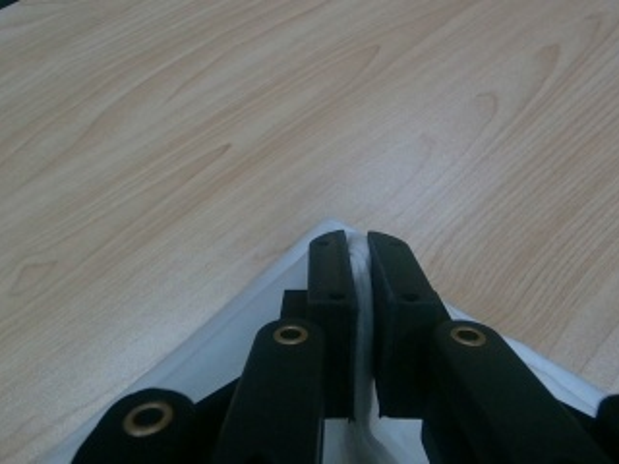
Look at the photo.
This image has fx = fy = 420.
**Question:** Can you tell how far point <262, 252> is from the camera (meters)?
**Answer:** Somewhere near 0.175 meters.

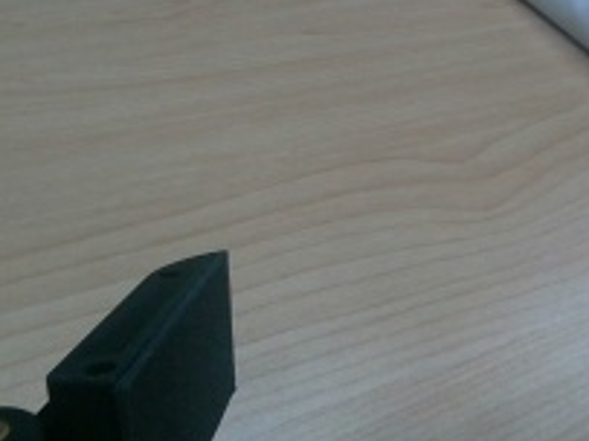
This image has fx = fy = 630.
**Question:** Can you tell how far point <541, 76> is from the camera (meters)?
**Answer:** Somewhere near 0.255 meters.

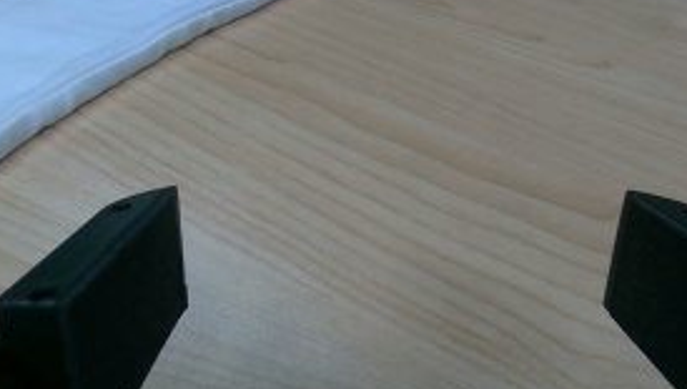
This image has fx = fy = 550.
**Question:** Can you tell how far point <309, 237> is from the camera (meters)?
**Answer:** Somewhere near 0.152 meters.

